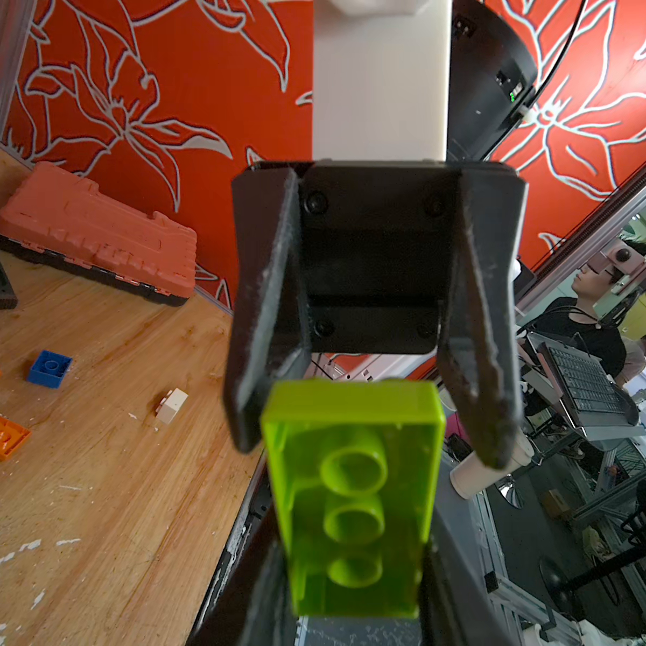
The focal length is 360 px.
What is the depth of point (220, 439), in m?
0.543
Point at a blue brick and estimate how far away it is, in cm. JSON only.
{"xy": [51, 366], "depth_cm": 44.1}
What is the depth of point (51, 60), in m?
0.674
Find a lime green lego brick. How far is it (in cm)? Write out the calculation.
Pixel: (366, 573)
Opposite edges: (274, 496), (433, 499)
Size in the image = √((433 − 274)² + (499 − 496)²) = 159 px
Actual size ≈ 3.1 cm
Distance from the camera = focal length × actual size / size in the image = 360 × 3.1 / 159 = 7.0 cm
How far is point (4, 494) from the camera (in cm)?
35.1
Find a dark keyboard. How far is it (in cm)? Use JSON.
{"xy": [578, 371], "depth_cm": 74.4}
